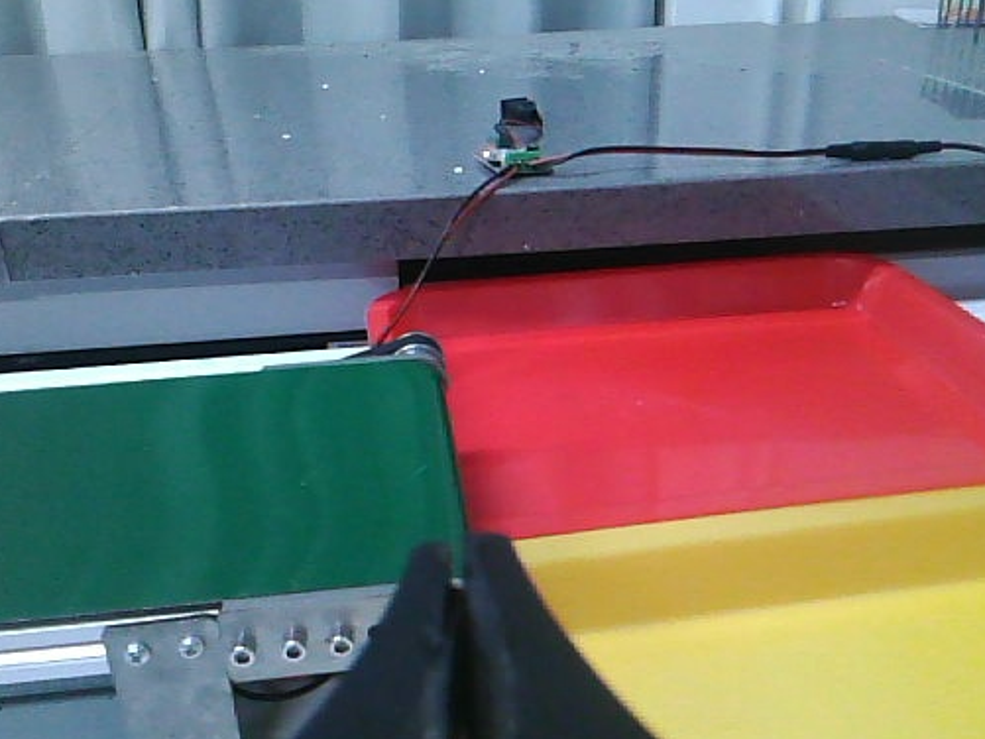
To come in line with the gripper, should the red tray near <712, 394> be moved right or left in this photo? Left.
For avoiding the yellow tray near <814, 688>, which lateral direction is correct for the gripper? Left.
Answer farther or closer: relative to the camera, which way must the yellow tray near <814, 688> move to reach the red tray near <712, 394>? Farther.
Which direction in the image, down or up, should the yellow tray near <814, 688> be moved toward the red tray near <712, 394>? Up.
